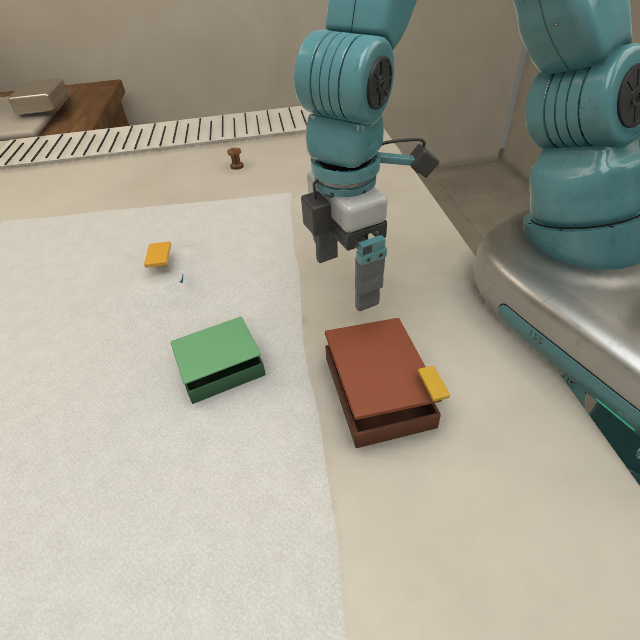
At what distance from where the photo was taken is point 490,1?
2060 millimetres

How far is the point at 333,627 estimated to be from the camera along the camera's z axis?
378 mm

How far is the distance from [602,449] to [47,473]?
621 mm

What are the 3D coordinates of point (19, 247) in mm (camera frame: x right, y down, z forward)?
(-582, -140, 850)

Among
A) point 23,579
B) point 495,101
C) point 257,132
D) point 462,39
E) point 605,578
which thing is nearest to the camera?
point 605,578

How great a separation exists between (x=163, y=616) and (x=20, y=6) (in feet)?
7.784

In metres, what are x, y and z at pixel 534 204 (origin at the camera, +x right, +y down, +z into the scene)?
(0.294, -0.158, 0.601)

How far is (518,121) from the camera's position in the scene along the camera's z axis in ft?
7.873

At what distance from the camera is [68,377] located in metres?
0.602

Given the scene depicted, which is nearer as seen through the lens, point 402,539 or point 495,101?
point 402,539

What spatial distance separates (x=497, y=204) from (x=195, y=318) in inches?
79.80

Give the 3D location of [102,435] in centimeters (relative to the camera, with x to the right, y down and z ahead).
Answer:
(-26.3, 14.0, 53.2)

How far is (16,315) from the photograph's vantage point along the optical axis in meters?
0.704

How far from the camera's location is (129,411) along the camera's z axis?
555 mm

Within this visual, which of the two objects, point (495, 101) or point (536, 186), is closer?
point (536, 186)

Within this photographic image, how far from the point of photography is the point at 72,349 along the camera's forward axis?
641 mm

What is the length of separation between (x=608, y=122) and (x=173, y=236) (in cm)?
70.4

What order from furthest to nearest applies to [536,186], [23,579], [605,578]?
1. [536,186]
2. [23,579]
3. [605,578]

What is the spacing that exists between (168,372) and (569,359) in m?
0.512

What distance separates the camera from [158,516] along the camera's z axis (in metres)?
0.457

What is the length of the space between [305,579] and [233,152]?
2.942ft

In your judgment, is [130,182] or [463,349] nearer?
[463,349]

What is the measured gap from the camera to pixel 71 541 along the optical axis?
0.444m
